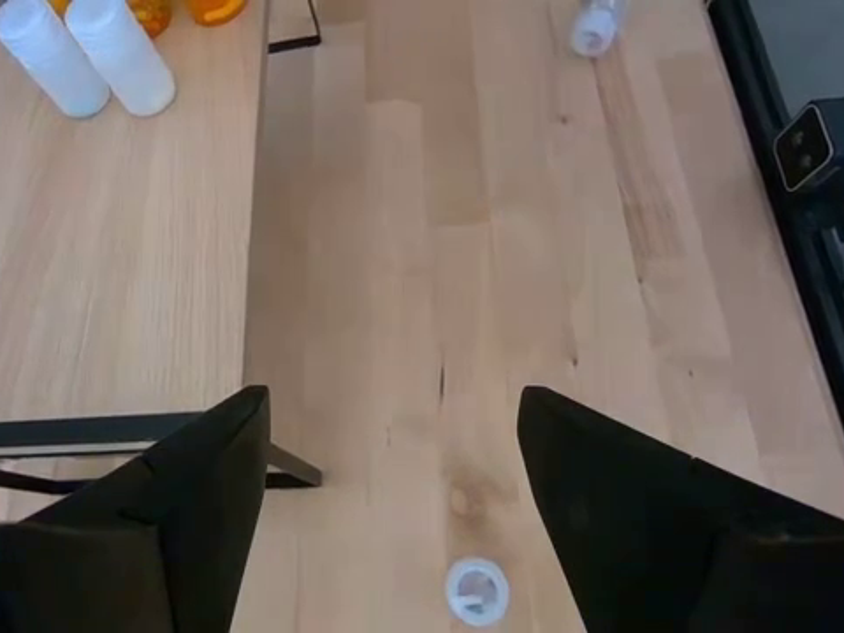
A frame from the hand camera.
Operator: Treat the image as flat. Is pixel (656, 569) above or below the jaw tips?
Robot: below
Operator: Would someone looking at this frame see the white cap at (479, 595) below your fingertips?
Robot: yes
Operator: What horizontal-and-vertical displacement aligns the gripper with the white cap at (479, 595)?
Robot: right 7.0 centimeters, down 20.6 centimeters
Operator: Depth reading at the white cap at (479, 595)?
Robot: approx. 32.9 centimeters
